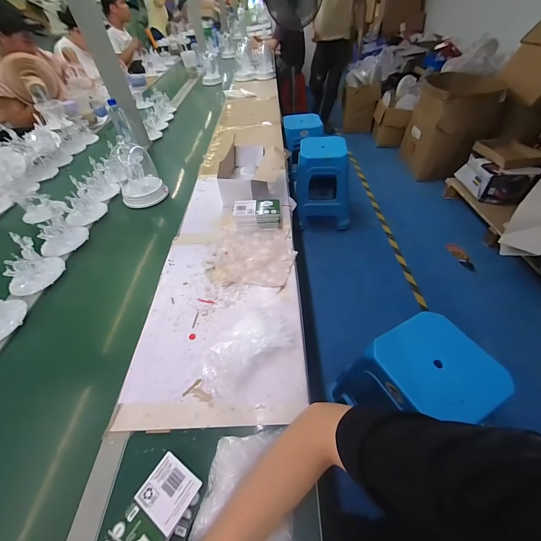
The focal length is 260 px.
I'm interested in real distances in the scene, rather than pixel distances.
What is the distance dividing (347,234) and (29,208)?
5.963ft

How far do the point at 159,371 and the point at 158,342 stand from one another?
6.3 centimetres

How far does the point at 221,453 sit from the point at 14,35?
6.902 ft

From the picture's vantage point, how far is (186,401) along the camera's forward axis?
17.94 inches

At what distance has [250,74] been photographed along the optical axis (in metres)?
1.97

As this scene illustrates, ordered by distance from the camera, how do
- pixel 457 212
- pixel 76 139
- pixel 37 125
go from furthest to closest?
1. pixel 457 212
2. pixel 76 139
3. pixel 37 125

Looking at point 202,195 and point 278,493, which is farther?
point 202,195

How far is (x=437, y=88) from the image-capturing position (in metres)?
2.04

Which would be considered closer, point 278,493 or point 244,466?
point 278,493

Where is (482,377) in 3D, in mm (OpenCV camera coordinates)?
(571, 289, 701)

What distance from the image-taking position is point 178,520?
1.121 feet

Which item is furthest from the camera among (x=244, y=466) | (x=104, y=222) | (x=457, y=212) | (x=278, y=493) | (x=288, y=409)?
(x=457, y=212)

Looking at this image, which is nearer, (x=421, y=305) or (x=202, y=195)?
(x=202, y=195)

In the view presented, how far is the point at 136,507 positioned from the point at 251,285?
418mm

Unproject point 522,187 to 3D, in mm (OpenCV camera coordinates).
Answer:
(1567, -513, 1618)

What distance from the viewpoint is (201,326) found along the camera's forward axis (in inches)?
21.98

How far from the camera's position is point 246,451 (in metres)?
0.37

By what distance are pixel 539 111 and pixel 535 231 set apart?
1.19m

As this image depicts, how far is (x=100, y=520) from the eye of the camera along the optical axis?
358 millimetres

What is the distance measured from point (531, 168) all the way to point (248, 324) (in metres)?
2.30

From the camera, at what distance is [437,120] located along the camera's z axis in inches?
76.55

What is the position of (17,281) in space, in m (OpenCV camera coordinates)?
(-0.630, 0.029, 0.649)

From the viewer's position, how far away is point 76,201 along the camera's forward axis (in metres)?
0.81
